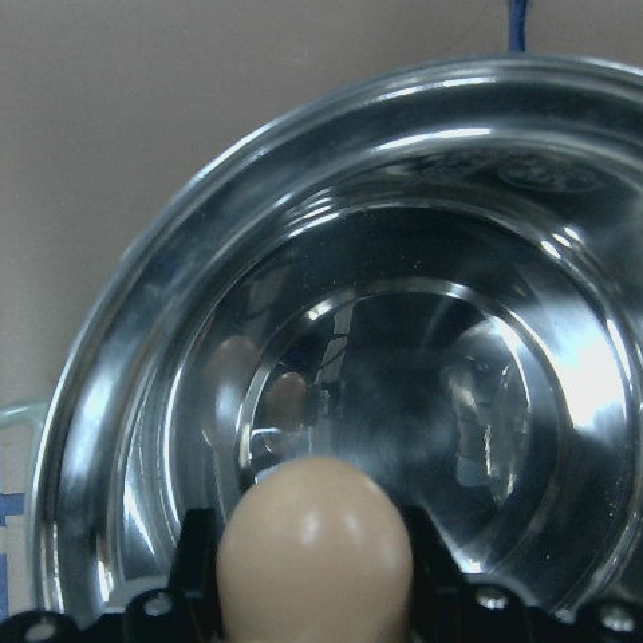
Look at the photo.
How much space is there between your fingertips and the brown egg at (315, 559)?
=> around 0.022 meters
